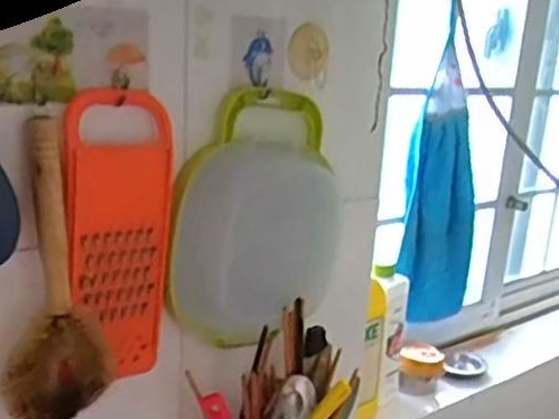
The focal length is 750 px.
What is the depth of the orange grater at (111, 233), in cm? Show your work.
Endpoints: (117, 88), (117, 378)
Actual size ≈ 22.9 cm
Size in the image = 378 − 88 = 290 px
Depth = focal length × actual size / size in the image = 750 × 22.9 / 290 = 59.2 cm
